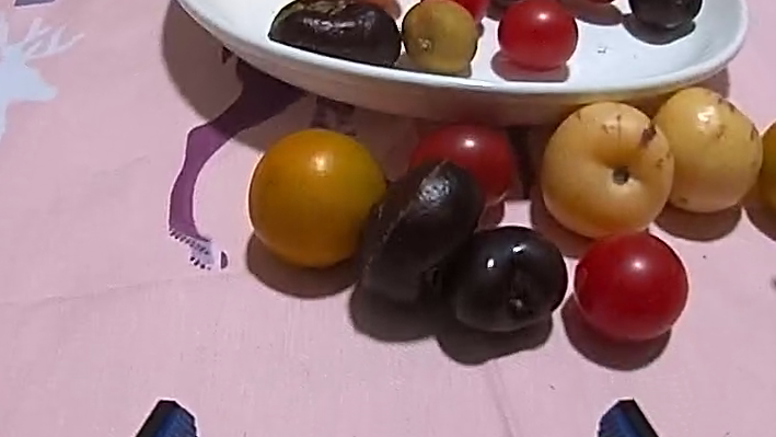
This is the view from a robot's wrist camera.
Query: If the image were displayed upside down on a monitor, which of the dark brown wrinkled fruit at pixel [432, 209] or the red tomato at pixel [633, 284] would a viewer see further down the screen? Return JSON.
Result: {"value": "the dark brown wrinkled fruit"}
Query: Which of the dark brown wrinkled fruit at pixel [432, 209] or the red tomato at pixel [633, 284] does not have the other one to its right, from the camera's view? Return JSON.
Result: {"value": "the red tomato"}
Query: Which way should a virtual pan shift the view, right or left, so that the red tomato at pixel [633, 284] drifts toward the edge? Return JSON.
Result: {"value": "left"}
